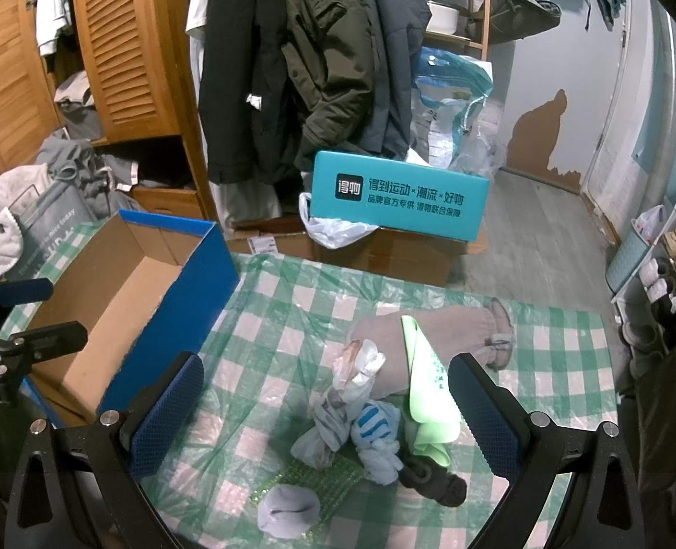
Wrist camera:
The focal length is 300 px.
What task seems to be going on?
The robot seems to be sorting a pile of small items on the table, perhaps to put them in the open box.
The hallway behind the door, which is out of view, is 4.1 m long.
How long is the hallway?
4.1 m
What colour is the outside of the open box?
Blue
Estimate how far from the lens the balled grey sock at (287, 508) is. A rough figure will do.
195 mm
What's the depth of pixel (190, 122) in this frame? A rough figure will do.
699 mm
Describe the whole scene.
Two black gripper arms reach over a table with a green and white checked cover, where bundled cloth-like items lie in a pile beside an open, empty box. Behind the table are hanging jackets, a teal box with white writing and a wooden cupboard with clothes in it. A door with a brown patch and a rack of shoes are on the right.
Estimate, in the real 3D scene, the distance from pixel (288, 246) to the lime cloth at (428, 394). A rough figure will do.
611 mm
